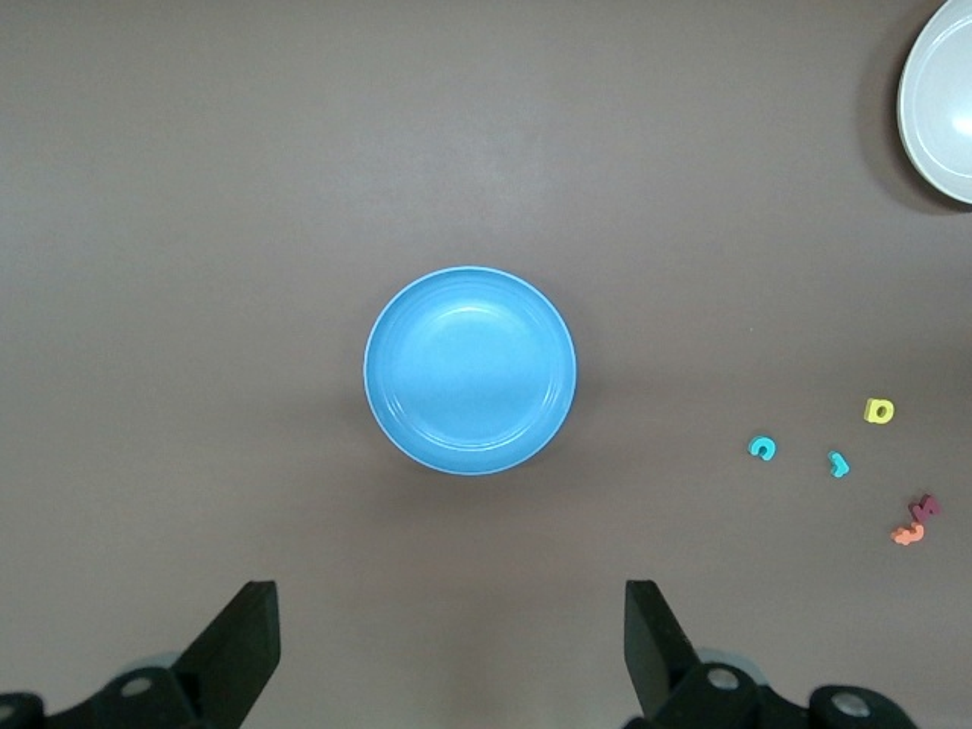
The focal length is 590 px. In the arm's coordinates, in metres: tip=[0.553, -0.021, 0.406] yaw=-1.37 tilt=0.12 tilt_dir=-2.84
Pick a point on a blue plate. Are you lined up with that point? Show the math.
Blue plate: pixel (471, 363)
Spot straight below the gripper: (474, 350)
Error right in the image ≈ -0.003 m
Error up in the image ≈ -0.014 m
Image right, in the arm's axes = (cos(yaw), sin(yaw)) = (cos(-1.37), sin(-1.37)) = (0.199, -0.980)
Image up, in the arm's axes = (-sin(yaw), cos(yaw)) = (0.980, 0.199)
Move = error right × image right + error up × image up = -0.003 × (0.199, -0.980) + (-0.014) × (0.980, 0.199) = (-0.014, 0.000) m
Target = tip + move = (0.553, -0.021) + (-0.014, 0.000) = (0.539, -0.021) m
Distance to move = √((-0.014)² + 0.000²) = 0.014 m
Lined up (within 0.02 m)? 0.014 < 0.02, so yes
